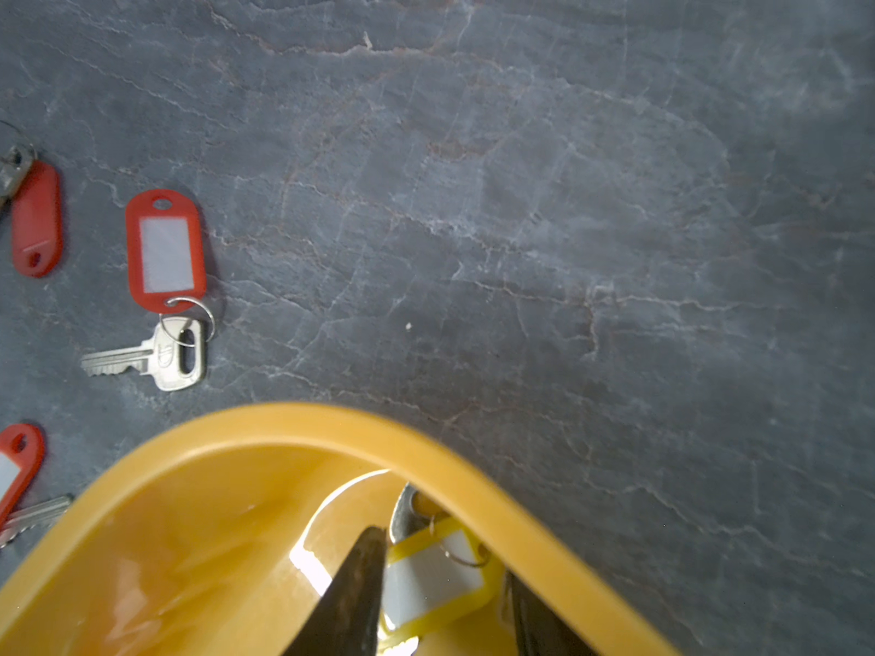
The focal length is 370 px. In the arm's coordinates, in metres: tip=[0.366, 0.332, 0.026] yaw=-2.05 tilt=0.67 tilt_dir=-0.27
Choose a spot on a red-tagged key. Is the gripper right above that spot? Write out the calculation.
Red-tagged key: pixel (164, 238)
Going straight down, the gripper lands at: (454, 524)
Offset right in the picture ≈ -0.106 m
Offset up in the picture ≈ 0.086 m
Picture right, in the arm's axes = (cos(yaw), sin(yaw)) = (cos(-2.05), sin(-2.05)) = (-0.461, -0.887)
Picture up, in the arm's axes = (-sin(yaw), cos(yaw)) = (0.887, -0.461)
Move = offset right * picture right + offset up * picture up = -0.106 * (-0.461, -0.887) + 0.086 * (0.887, -0.461) = (0.125, 0.054) m
Goal = tip + move = (0.366, 0.332) + (0.125, 0.054) = (0.491, 0.386) m
Length of the move = sqrt(0.125^2 + 0.054^2) = 0.136 m
Lined up (within 0.02 m)? 0.136 >= 0.02, so no
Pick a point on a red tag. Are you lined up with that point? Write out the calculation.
Red tag: pixel (36, 201)
Going straight down, the gripper lands at: (454, 524)
Offset right in the picture ≈ -0.180 m
Offset up in the picture ≈ 0.108 m
Picture right, in the arm's axes = (cos(yaw), sin(yaw)) = (cos(-2.05), sin(-2.05)) = (-0.461, -0.887)
Picture up, in the arm's axes = (-sin(yaw), cos(yaw)) = (0.887, -0.461)
Move = offset right * picture right + offset up * picture up = -0.180 * (-0.461, -0.887) + 0.108 * (0.887, -0.461) = (0.179, 0.110) m
Goal = tip + move = (0.366, 0.332) + (0.179, 0.110) = (0.545, 0.442) m
Length of the move = sqrt(0.179^2 + 0.110^2) = 0.210 m
Lined up (within 0.02 m)? 0.210 >= 0.02, so no
